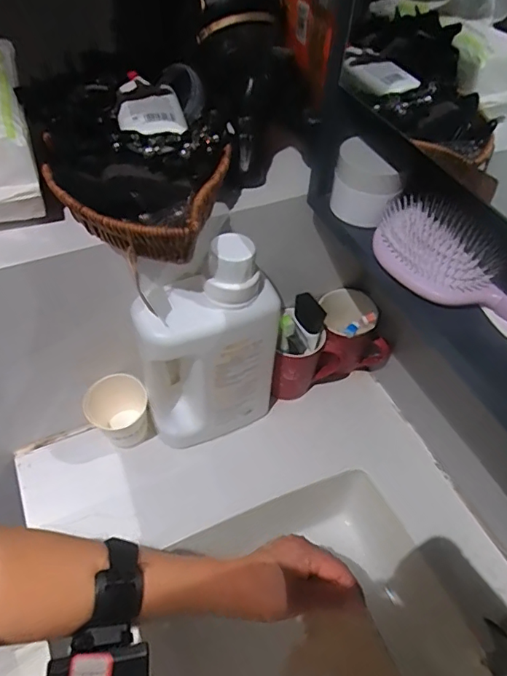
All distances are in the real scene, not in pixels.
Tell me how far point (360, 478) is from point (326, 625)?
23.6 cm

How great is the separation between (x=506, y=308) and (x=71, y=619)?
406 mm

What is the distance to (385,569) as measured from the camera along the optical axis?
2.156 feet

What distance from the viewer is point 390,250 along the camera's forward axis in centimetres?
44.4

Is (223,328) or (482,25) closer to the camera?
(223,328)

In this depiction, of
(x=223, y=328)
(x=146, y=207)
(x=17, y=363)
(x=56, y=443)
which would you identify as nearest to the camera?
(x=146, y=207)

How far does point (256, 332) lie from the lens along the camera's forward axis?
1.804 feet

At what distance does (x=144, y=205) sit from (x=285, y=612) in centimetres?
37.6

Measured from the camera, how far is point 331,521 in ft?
2.238

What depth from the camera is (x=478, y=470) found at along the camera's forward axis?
69.4 cm

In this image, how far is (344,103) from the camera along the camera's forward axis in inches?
17.84

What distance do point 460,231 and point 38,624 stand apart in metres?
0.448

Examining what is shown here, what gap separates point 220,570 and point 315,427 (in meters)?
0.305

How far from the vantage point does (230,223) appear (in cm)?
53.7

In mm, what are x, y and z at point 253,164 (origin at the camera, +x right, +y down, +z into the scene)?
(0, -186, 544)

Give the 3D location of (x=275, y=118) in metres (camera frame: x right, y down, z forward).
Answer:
(0.024, -0.240, 0.553)

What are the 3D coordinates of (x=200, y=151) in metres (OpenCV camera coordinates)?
(-0.051, -0.179, 0.486)

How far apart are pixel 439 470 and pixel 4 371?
21.89 inches

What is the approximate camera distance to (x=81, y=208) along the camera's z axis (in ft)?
1.439

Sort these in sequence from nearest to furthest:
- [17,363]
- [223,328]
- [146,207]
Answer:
[146,207], [223,328], [17,363]

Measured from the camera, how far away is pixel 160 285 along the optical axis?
1.817 feet

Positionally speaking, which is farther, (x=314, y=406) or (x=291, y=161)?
(x=314, y=406)
